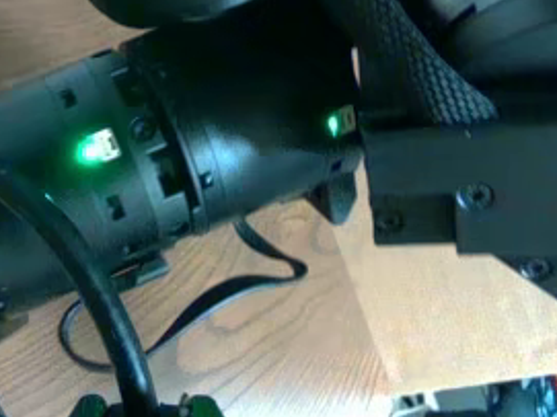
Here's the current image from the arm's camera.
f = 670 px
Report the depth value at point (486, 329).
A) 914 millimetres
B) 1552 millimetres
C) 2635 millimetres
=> A
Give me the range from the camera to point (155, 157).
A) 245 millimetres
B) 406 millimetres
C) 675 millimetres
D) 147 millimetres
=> D
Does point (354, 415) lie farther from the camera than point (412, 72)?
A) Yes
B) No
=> A
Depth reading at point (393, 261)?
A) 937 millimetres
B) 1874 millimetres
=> A
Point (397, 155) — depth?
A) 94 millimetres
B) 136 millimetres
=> B
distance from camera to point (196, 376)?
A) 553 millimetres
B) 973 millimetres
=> A
